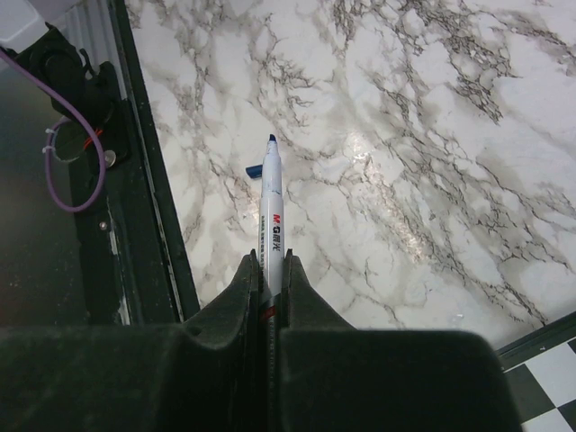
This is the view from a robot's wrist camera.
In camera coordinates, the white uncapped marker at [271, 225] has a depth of 5 inches.
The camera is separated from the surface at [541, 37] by 15 inches.
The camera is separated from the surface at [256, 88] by 19 inches.
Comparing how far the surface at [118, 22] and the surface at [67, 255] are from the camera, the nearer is the surface at [67, 255].
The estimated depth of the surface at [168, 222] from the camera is 18 inches.
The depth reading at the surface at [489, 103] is 14 inches.
